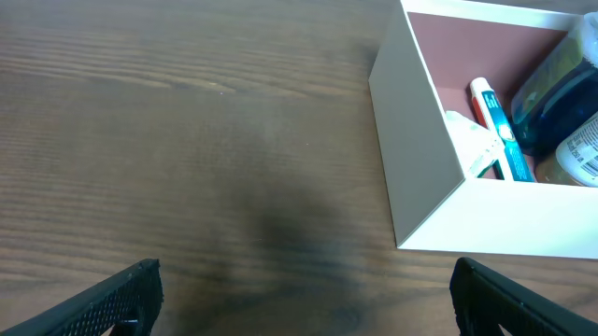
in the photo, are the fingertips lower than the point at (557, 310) no
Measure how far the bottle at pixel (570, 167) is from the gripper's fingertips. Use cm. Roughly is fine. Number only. 26
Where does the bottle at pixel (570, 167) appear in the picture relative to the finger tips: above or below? above
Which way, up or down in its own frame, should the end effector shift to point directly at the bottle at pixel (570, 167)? down
